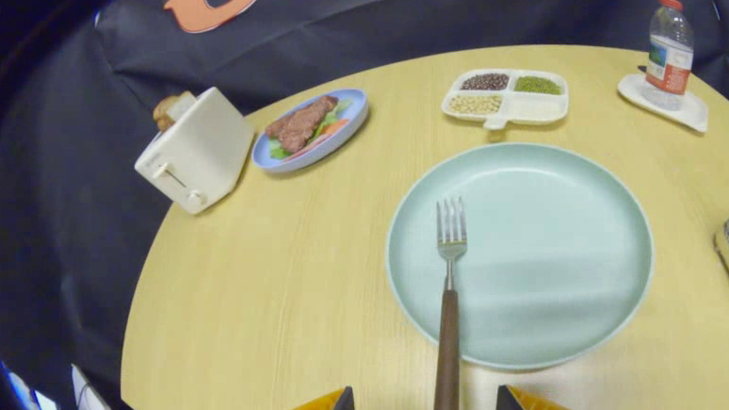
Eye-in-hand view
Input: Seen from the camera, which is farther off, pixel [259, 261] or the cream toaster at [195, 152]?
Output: I'd go with the cream toaster at [195, 152].
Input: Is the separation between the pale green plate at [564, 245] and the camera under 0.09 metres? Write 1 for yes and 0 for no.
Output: 0
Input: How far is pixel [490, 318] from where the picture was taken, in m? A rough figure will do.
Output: Roughly 0.18 metres from the viewpoint.
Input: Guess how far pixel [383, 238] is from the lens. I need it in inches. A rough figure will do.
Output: The camera is 11 inches from pixel [383, 238].
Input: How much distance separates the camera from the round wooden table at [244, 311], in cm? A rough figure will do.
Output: 28 centimetres, roughly.
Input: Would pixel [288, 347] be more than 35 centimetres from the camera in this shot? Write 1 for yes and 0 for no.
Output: 0
